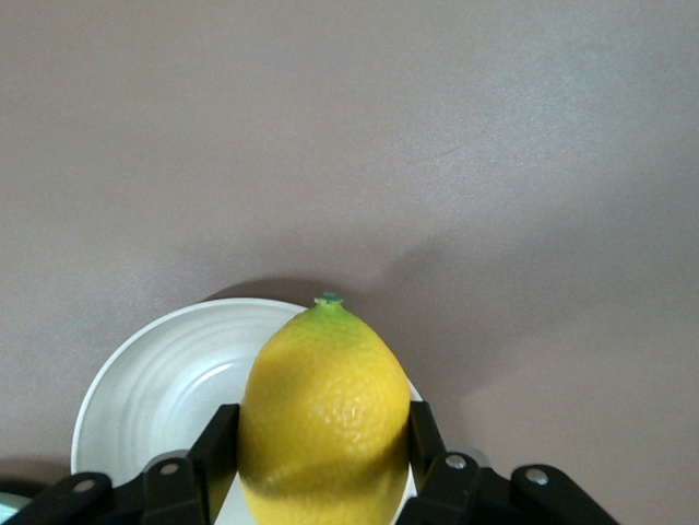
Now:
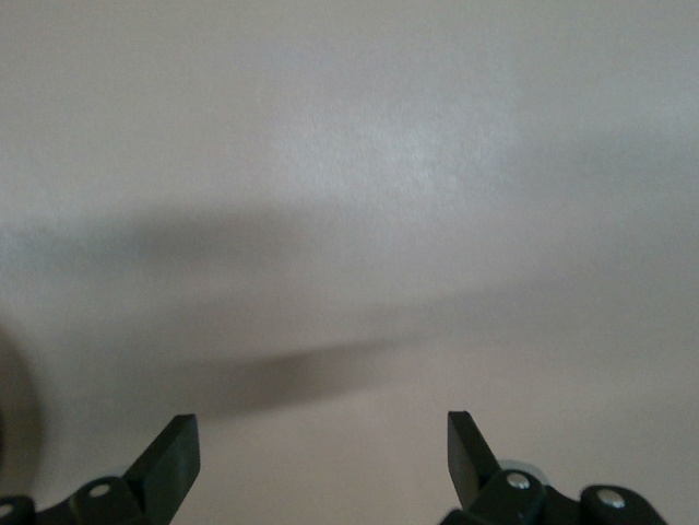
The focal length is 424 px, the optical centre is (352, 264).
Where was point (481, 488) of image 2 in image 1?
on the gripper
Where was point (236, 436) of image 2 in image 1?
[669, 381]
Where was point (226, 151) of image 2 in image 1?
[598, 69]
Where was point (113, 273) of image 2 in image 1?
[506, 234]
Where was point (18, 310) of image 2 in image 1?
[422, 295]
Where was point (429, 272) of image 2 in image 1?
out of view
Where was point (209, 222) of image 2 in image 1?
[594, 151]
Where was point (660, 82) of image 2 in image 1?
out of view
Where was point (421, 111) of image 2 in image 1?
out of view
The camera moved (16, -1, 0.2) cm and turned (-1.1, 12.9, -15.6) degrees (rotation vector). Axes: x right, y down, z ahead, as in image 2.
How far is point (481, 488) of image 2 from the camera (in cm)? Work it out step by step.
Match in image 1: it moves with the camera, so can't triangulate
Depth ~ 11.2 cm
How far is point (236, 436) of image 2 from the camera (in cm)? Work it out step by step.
Match in image 1: (669, 381)
Lens distortion: small
Corrected for the turn = (669, 381) rotated by (1.1, -12.9, 15.6) degrees = (504, 418)
Shift in x = 504 - 236 = 268 px
Pixels from centre = 504 - 352 = 152 px
Depth = (focal length * move right - pixels from centre * move ahead) / shift = (424 * 16 - 152 * 0.2) / 268 = (6784 - 30.4) / 268 = 6753.6 / 268 = 25.2 cm
